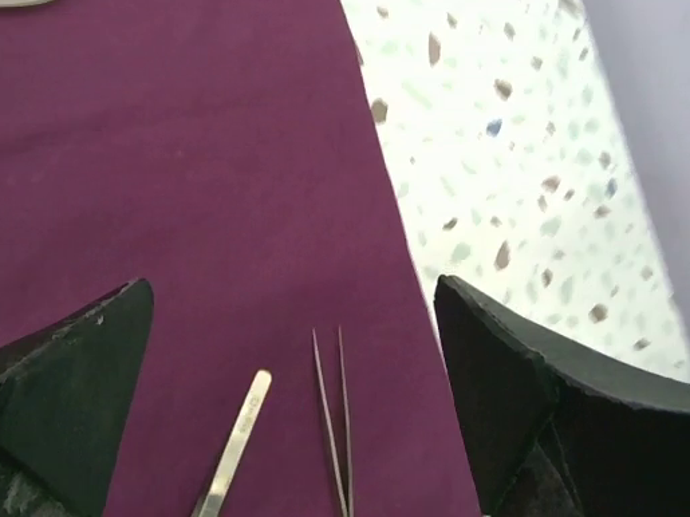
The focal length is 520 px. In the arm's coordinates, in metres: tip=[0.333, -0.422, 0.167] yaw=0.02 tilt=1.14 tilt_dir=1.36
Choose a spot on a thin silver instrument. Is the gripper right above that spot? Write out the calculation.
Thin silver instrument: at (343, 473)
Going straight down, the gripper lands at: (179, 305)
Offset right in the picture ≈ 0.099 m
Offset up in the picture ≈ -0.092 m
Picture right, in the arm's axes = (cos(yaw), sin(yaw)) = (cos(0.02), sin(0.02)) = (1.000, 0.020)
Picture up, in the arm's axes = (-sin(yaw), cos(yaw)) = (-0.020, 1.000)
Move = offset right × picture right + offset up × picture up = 0.099 × (1.000, 0.020) + (-0.092) × (-0.020, 1.000) = (0.101, -0.090) m
Goal = tip + move = (0.333, -0.422) + (0.101, -0.090) = (0.434, -0.512) m
Length of the move = √(0.101² + (-0.090)²) = 0.135 m
Lined up (within 0.02 m)? 0.135 ≥ 0.02, so no
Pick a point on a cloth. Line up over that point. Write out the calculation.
Cloth: at (161, 125)
Going straight down, the gripper lands at: (179, 305)
Offset right in the picture ≈ -0.016 m
Offset up in the picture ≈ 0.097 m
Picture right, in the arm's axes = (cos(yaw), sin(yaw)) = (cos(0.02), sin(0.02)) = (1.000, 0.020)
Picture up, in the arm's axes = (-sin(yaw), cos(yaw)) = (-0.020, 1.000)
Move = offset right × picture right + offset up × picture up = -0.016 × (1.000, 0.020) + 0.097 × (-0.020, 1.000) = (-0.018, 0.097) m
Goal = tip + move = (0.333, -0.422) + (-0.018, 0.097) = (0.315, -0.325) m
Length of the move = √((-0.018)² + 0.097²) = 0.099 m
Lined up before moving (within 0.02 m)? 0.099 ≥ 0.02, so no
